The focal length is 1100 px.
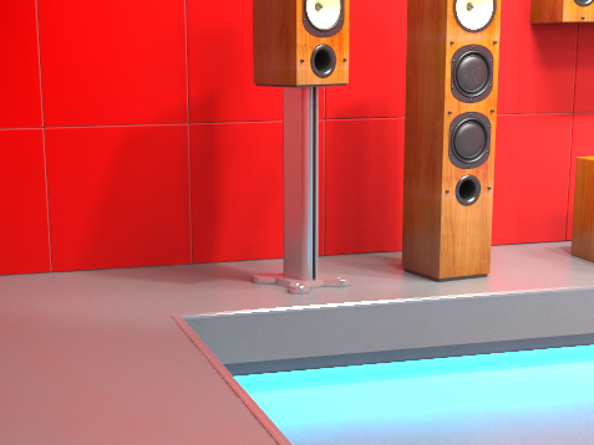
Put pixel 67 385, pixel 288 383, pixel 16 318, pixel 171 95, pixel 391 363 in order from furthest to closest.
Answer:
pixel 171 95, pixel 391 363, pixel 288 383, pixel 16 318, pixel 67 385

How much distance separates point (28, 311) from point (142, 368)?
74 centimetres

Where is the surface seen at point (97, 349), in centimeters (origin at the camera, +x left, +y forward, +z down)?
(51, 282, 33)

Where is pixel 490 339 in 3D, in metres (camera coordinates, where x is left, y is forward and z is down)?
(-0.61, 3.47, 0.37)

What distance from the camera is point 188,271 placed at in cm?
383

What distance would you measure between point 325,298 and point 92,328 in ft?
2.47

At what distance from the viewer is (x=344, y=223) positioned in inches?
162

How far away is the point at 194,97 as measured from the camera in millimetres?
3884

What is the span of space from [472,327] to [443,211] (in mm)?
401

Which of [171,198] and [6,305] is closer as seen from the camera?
[6,305]

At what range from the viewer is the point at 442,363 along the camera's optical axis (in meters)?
3.58

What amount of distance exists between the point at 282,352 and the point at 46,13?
4.59ft

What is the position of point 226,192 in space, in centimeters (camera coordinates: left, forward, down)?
(25, 397, -11)

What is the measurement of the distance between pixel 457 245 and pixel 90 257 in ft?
4.16

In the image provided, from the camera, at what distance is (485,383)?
3.37m

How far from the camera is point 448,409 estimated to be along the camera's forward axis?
3.12 meters

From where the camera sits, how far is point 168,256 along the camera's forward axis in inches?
155

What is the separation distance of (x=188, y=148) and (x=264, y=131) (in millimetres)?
282

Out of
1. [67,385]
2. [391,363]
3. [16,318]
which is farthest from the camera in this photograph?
[391,363]

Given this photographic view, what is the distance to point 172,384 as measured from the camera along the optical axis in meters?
2.52

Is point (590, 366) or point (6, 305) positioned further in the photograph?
point (590, 366)

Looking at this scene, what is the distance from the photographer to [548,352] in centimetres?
372

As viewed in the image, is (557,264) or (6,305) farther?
(557,264)
